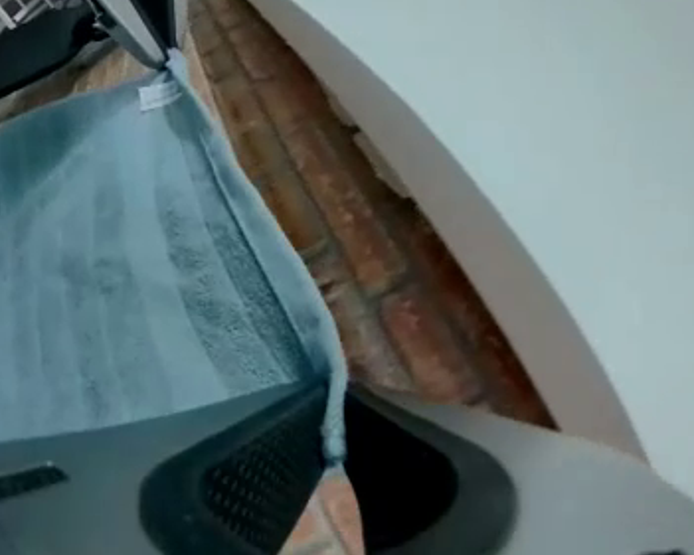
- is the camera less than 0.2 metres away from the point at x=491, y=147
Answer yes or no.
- yes
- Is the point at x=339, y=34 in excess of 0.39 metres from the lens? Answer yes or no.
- no
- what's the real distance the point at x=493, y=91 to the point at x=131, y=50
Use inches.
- 11.9 inches
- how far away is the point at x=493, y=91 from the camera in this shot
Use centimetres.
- 16.1 centimetres
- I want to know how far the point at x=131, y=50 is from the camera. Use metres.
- 0.183 metres
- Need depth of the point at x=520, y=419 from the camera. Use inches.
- 9.1 inches
